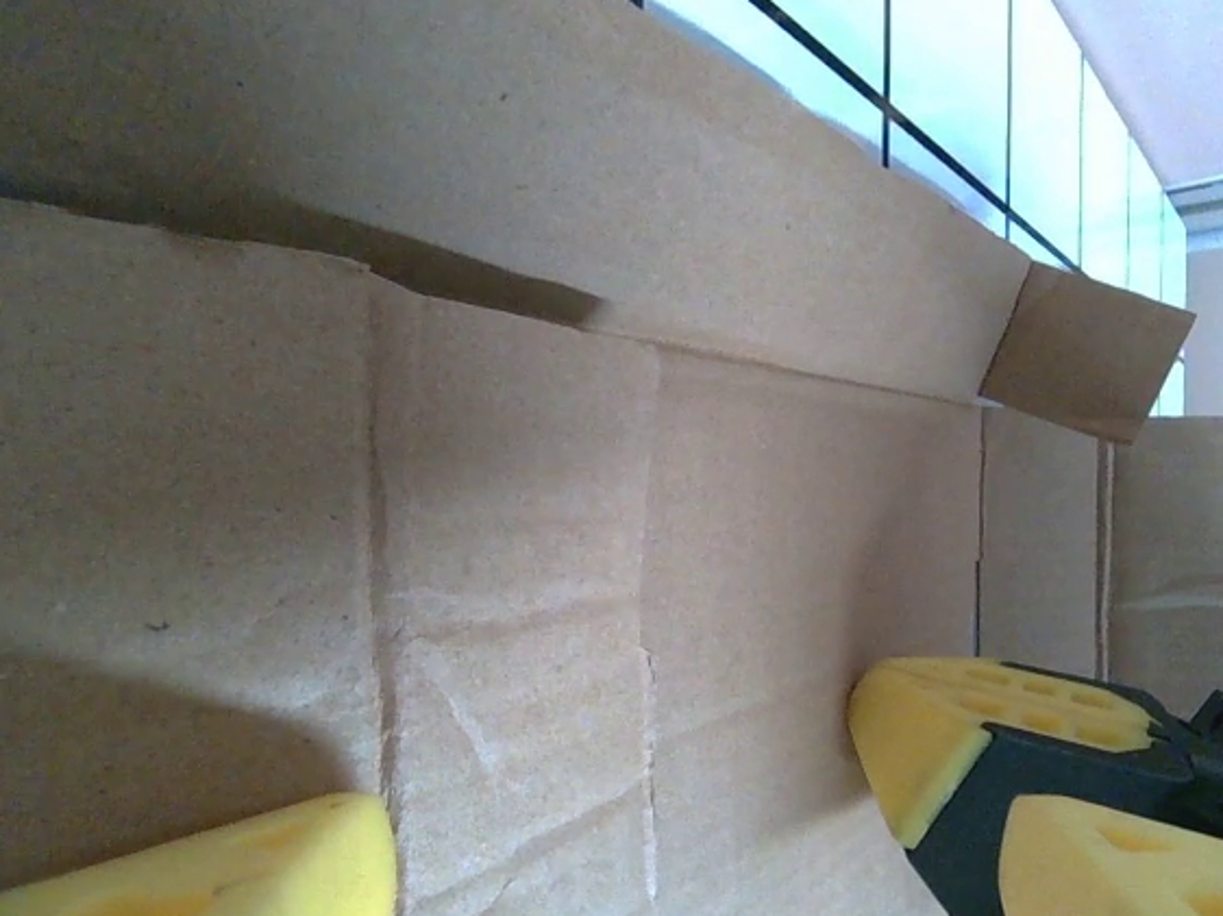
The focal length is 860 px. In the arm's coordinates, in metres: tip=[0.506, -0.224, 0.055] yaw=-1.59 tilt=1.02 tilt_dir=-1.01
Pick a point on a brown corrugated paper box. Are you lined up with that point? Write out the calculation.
Brown corrugated paper box: pixel (525, 529)
Spot straight below the gripper: (477, 780)
Gap right in the picture ~ 0.007 m
Gap up in the picture ~ 0.033 m
Picture right, in the arm's axes = (cos(yaw), sin(yaw)) = (cos(-1.59), sin(-1.59)) = (-0.019, -1.000)
Picture up, in the arm's axes = (-sin(yaw), cos(yaw)) = (1.000, -0.019)
Move = gap right * picture right + gap up * picture up = 0.007 * (-0.019, -1.000) + 0.033 * (1.000, -0.019) = (0.033, -0.008) m
Target = tip + move = (0.506, -0.224) + (0.033, -0.008) = (0.539, -0.232) m
Length of the move = sqrt(0.033**2 + (-0.008)**2) = 0.034 m
Lined up (within 0.02 m)? 0.034 >= 0.02, so no
